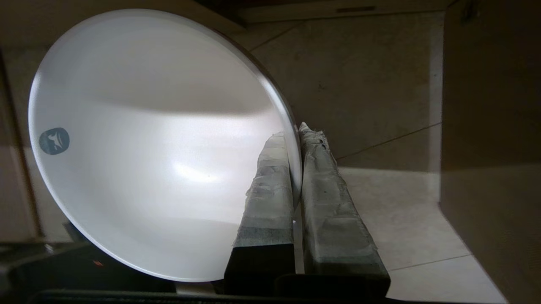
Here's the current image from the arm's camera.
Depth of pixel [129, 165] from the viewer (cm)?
14.2 centimeters
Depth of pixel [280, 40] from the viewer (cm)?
64.0 centimeters
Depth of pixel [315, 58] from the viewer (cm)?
63.0 centimeters
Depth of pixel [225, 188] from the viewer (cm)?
14.2 centimeters
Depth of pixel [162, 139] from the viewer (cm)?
14.0 centimeters
